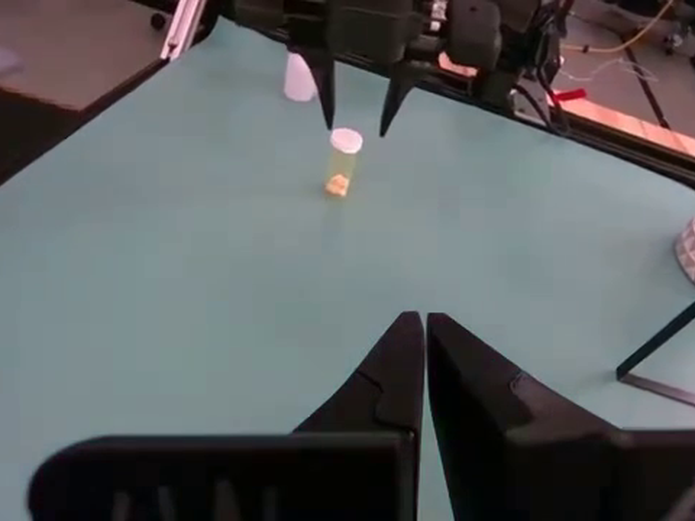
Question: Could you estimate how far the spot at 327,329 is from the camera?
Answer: 337 mm

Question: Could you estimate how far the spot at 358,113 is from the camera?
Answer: 538 mm

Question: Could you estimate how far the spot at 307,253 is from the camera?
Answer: 382 mm

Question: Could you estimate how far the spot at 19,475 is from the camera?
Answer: 246 mm

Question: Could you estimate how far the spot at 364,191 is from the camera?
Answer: 447 mm

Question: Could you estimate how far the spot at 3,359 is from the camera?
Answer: 284 mm

